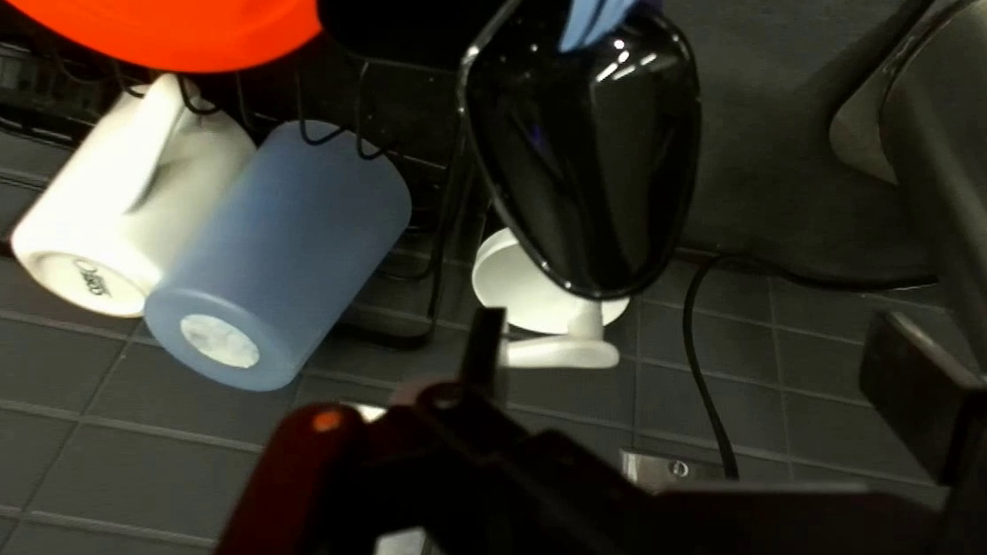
What is the longest measurement of the white cup at 123,209?
A) 4.3 inches B) 2.5 inches
-> A
What would you say the width of the white cup at 123,209 is?
A) 12.0 inches B) 5.7 inches C) 25.3 inches D) 2.7 inches
-> D
What's the depth of the orange dish in this frame?
A) 3.6 inches B) 6.0 inches C) 2.2 inches D) 9.9 inches
-> D
Of the blue cup at 279,254 and the big black spoon, which is a longer way from the camera?
A) the blue cup B) the big black spoon
-> A
